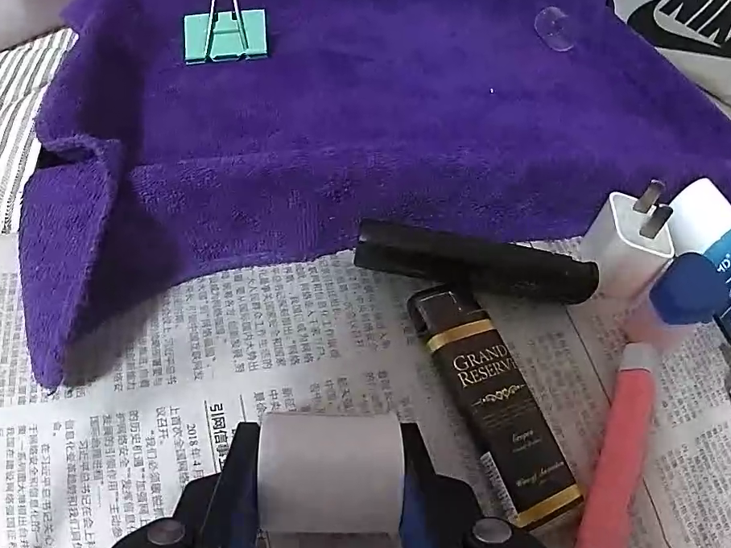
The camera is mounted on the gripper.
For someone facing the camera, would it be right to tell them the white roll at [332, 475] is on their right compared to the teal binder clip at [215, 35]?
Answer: no
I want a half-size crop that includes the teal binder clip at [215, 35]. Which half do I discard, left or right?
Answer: right
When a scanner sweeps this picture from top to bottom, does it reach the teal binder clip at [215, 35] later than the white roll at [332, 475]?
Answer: no
